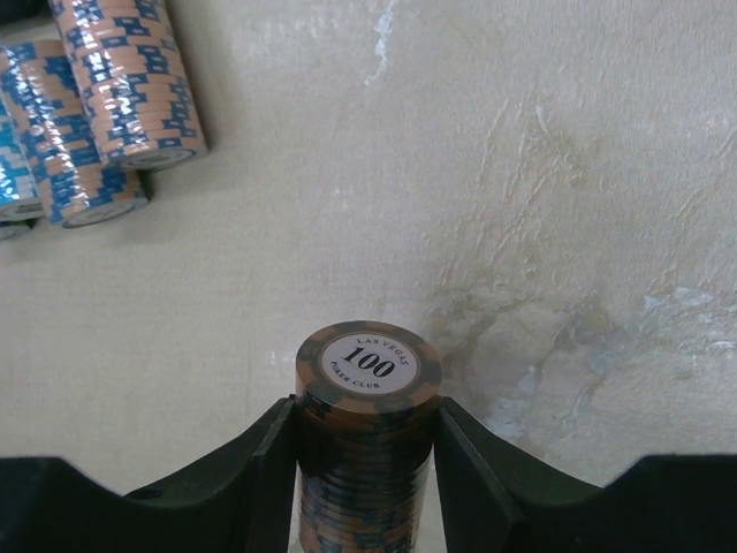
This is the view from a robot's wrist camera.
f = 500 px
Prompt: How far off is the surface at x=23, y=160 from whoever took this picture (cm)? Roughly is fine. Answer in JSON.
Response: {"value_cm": 22}

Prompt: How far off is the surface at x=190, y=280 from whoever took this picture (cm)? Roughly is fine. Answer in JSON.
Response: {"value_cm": 23}

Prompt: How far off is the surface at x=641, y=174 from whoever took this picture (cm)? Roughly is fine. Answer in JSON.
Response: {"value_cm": 16}

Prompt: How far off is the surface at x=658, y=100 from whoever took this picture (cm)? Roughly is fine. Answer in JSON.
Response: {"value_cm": 15}

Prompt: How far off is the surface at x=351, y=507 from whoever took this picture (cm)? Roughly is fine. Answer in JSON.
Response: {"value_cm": 13}

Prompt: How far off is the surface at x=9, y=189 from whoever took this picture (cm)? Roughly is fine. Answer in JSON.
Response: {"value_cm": 21}

